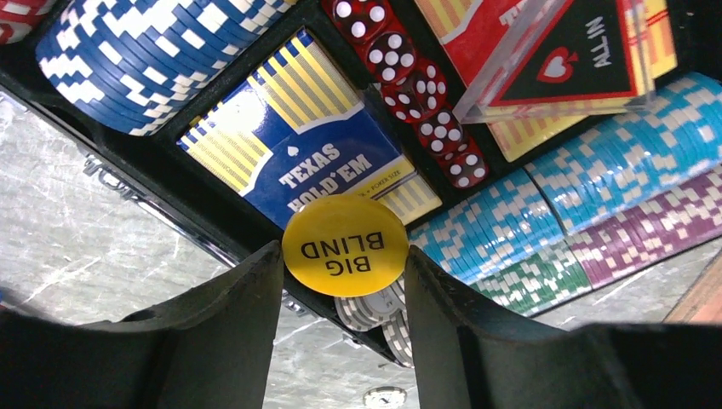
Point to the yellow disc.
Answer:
(345, 245)

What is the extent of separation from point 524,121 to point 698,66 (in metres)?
0.06

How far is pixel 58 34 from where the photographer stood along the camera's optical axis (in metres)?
0.10

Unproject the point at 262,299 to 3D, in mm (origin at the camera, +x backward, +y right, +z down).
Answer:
(-112, -30, 28)

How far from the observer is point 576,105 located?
129 mm

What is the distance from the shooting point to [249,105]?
0.13m

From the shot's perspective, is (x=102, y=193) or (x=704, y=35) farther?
(x=102, y=193)

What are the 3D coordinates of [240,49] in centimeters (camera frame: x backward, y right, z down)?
(-11.2, -3.7, -4.8)

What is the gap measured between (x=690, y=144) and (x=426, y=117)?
0.10 m

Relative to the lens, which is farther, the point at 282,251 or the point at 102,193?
the point at 102,193

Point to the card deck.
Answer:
(281, 136)

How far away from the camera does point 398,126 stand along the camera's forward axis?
147 millimetres

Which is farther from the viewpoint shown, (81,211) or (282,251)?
(81,211)

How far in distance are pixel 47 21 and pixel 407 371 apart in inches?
12.19

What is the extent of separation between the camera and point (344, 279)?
0.15 metres

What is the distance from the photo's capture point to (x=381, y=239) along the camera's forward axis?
140 mm

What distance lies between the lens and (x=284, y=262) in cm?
14.6

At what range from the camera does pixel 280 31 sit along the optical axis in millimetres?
118
